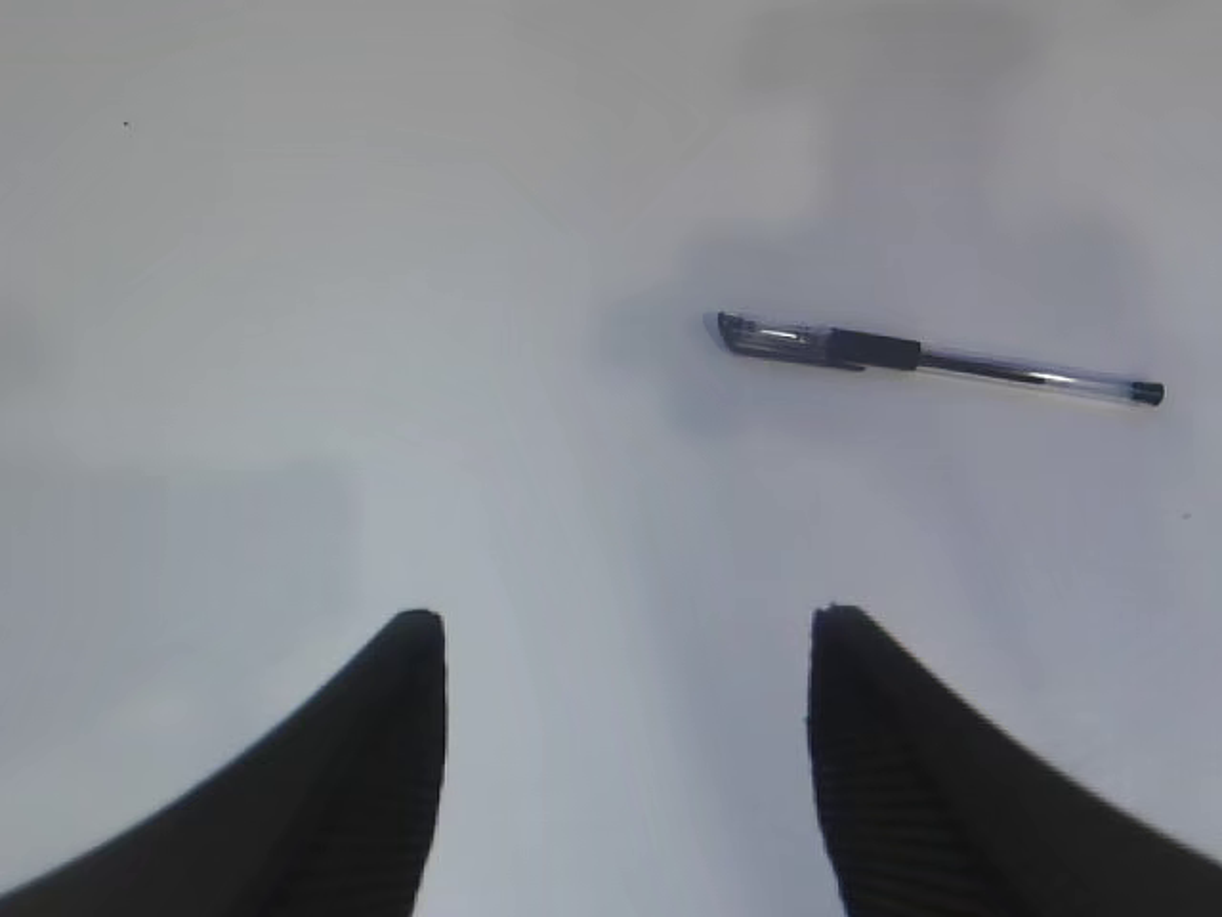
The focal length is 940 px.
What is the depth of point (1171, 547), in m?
0.312
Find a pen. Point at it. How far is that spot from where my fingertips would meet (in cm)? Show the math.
Where the fingertips would meet: at (629, 674), depth: about 12.0 cm
Pen: at (837, 348), depth: about 31.4 cm
Forward = object depth - fingertip depth = 31.4 - 12.0 = 19.4 cm
Right of the fingertips: about 7.3 cm
Down from the fingertips: about -5.8 cm
Straight-line distance = sqrt(forward^2 + right^2 + down^2) = sqrt(19.4^2 + 7.3^2 + (-5.8)^2) = 21.5 cm
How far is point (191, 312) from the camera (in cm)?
31.4
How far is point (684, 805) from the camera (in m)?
0.293
